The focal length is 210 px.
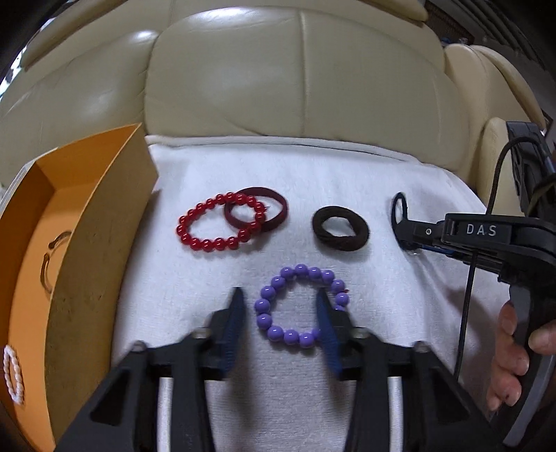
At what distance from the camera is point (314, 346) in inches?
4.61

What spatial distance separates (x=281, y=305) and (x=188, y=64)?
33.5 centimetres

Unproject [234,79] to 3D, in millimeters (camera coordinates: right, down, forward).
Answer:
(-58, -213, 224)

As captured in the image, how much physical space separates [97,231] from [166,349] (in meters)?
0.087

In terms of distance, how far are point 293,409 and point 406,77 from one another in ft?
1.492

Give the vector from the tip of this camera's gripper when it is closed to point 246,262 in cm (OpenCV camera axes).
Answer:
(-2.1, -1.8, 1.7)

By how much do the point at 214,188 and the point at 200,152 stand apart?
0.083m

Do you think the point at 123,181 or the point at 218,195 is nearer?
the point at 123,181

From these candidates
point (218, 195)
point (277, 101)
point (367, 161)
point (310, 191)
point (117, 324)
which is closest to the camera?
point (117, 324)

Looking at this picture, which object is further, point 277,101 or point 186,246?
point 277,101

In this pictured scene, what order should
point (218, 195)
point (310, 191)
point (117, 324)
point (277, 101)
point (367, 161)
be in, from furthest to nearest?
point (367, 161) > point (277, 101) > point (310, 191) > point (218, 195) > point (117, 324)

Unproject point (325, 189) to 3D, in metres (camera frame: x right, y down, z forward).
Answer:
(0.048, -0.049, 0.208)

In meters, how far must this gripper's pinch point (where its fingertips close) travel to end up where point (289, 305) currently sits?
0.011

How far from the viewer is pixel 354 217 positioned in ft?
0.563

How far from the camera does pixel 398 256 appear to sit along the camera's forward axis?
16.7 cm

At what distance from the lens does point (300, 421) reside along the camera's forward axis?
0.089 meters

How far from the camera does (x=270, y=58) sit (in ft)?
0.698

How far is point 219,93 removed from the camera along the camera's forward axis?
232 millimetres

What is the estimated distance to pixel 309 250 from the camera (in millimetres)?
159

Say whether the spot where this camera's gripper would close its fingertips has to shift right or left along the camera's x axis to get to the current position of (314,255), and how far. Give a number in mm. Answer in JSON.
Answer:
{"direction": "right", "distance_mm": 27}

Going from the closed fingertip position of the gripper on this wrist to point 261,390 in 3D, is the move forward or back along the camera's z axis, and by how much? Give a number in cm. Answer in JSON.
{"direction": "back", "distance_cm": 3.1}

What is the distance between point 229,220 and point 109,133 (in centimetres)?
14.6

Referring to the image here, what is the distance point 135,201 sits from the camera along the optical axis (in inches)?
5.59

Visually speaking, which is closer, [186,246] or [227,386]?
[227,386]

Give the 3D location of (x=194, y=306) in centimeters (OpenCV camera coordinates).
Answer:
(-5.3, 4.3, 12.5)

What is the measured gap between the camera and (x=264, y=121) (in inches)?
9.93

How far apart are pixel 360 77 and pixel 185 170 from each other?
0.276m
